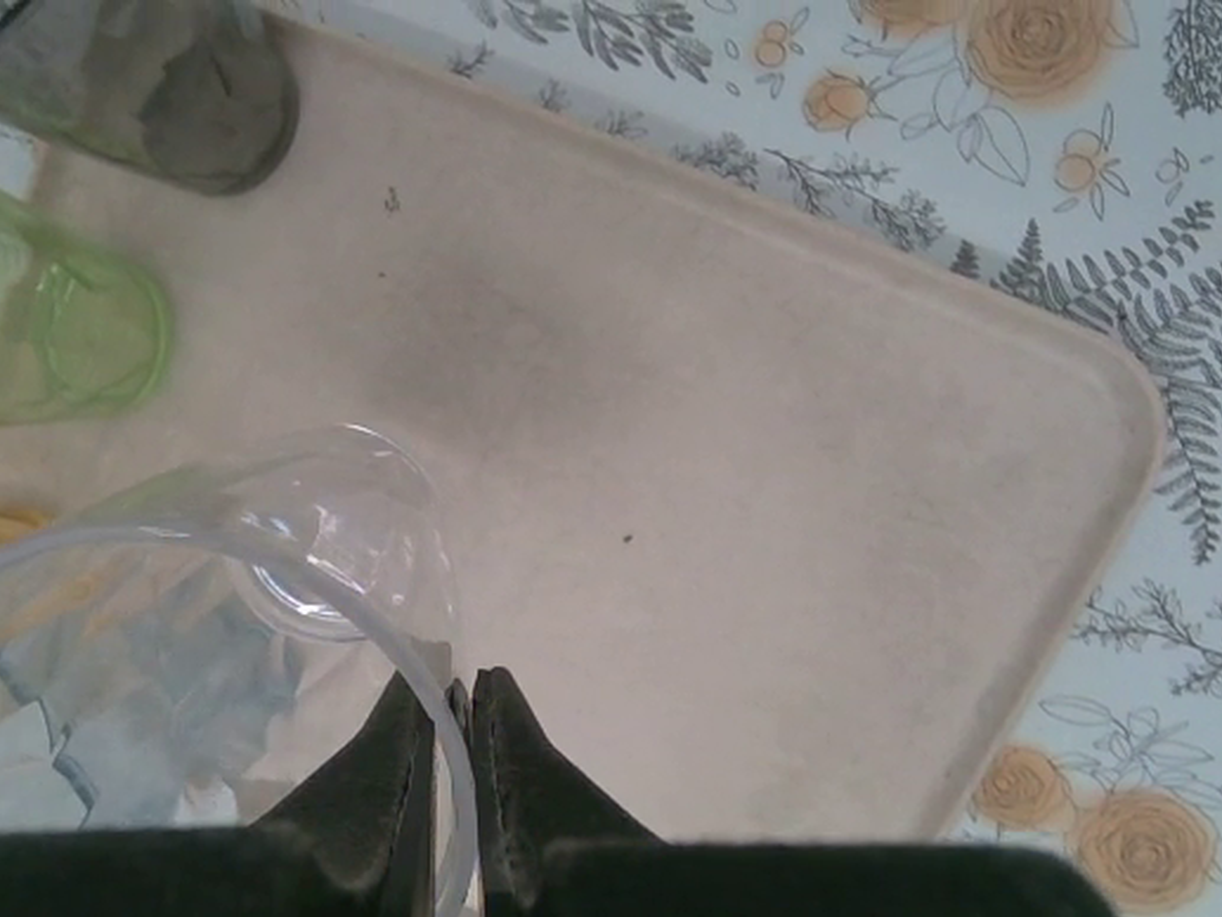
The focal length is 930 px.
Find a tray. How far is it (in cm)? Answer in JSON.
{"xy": [790, 495], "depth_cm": 30.0}
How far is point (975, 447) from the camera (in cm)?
28.6
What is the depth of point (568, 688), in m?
0.322
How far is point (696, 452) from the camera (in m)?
0.305
